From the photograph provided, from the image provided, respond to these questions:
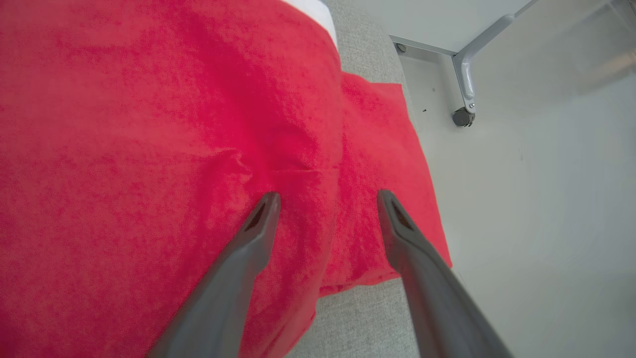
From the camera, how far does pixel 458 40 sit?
0.661m

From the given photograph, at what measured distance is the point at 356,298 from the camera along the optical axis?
0.153m

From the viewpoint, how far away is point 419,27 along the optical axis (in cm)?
60.9

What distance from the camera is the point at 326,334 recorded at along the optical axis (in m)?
0.139

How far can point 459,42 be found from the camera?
2.193 ft

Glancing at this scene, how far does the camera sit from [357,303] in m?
0.151

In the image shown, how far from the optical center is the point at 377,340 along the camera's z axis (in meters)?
0.151
